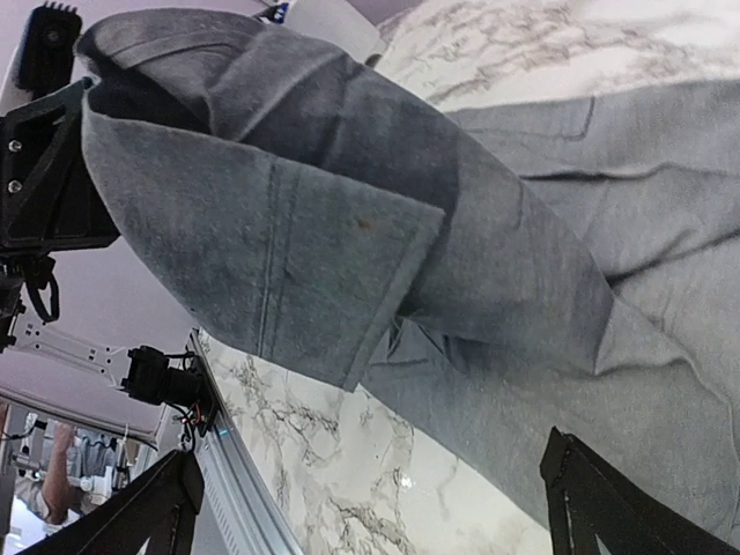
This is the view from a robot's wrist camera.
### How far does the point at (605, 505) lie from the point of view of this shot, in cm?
Its depth is about 6.2cm.

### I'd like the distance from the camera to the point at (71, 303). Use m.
Somewhere near 0.680m.

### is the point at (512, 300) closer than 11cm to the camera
No

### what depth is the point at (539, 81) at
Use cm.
Maybe 29.0cm.

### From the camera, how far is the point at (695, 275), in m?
Approximately 0.149m.

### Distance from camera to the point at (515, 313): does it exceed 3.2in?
Yes

